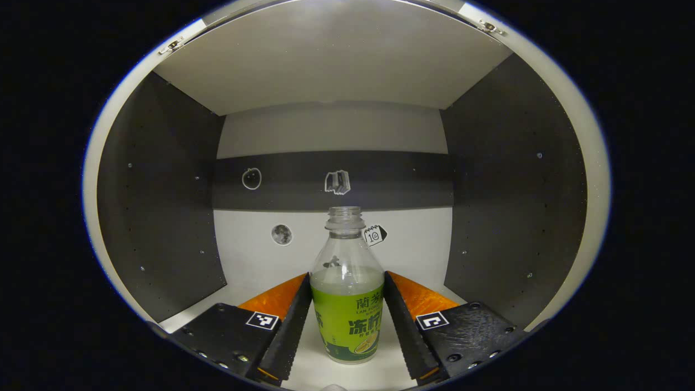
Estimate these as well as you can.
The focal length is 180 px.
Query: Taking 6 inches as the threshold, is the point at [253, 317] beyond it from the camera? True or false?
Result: false
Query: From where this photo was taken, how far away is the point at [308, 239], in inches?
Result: 11.3 inches
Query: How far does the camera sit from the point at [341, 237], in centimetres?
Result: 12.1 centimetres
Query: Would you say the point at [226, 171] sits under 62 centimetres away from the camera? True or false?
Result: true
